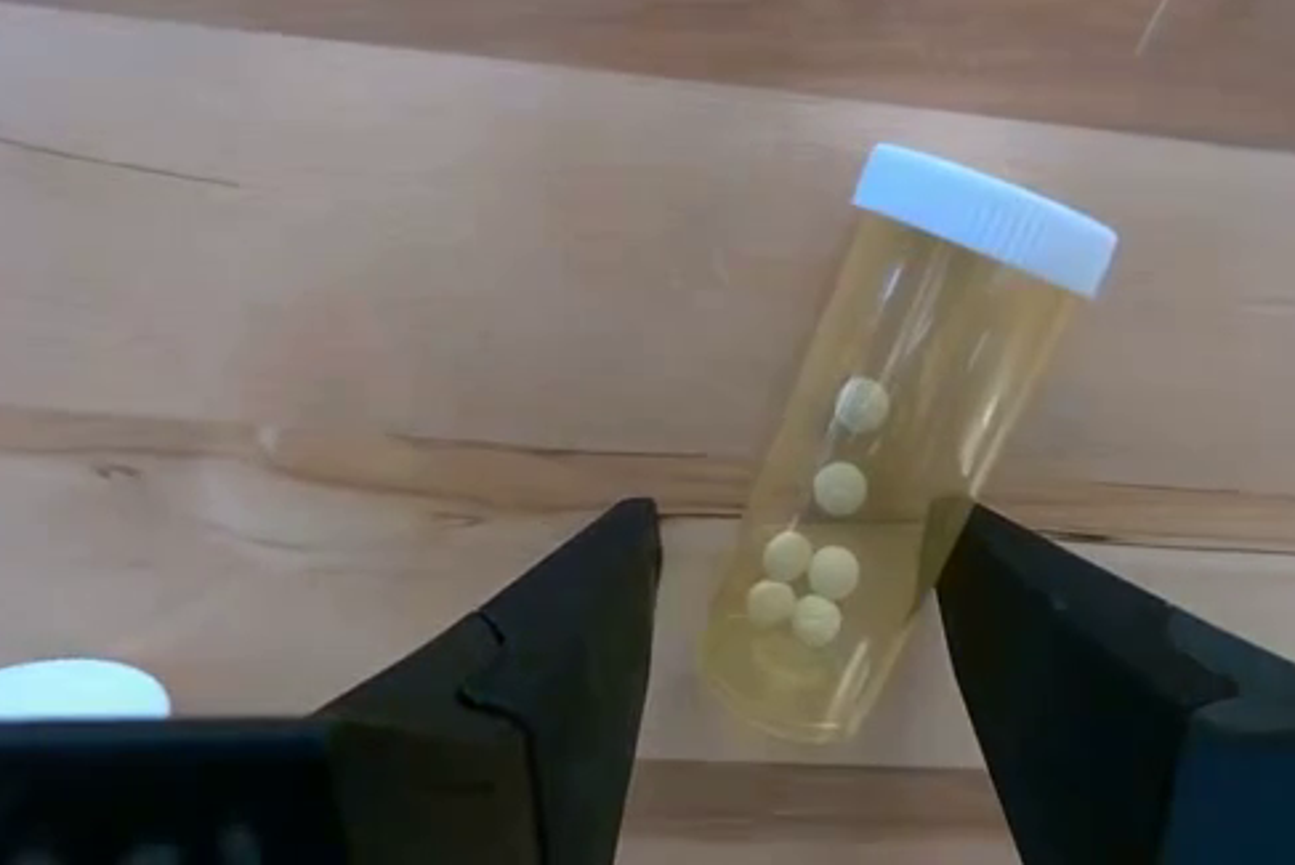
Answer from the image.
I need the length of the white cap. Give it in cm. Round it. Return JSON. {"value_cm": 3}
